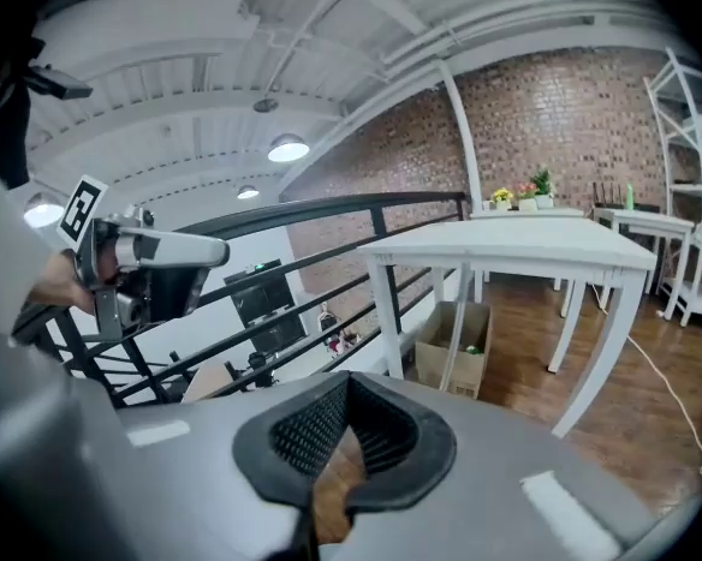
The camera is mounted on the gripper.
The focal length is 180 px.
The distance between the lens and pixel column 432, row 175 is 1.87 metres.
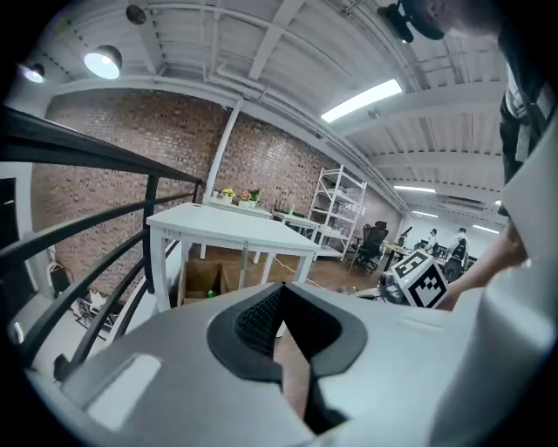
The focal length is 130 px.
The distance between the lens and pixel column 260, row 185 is 2.27 metres.
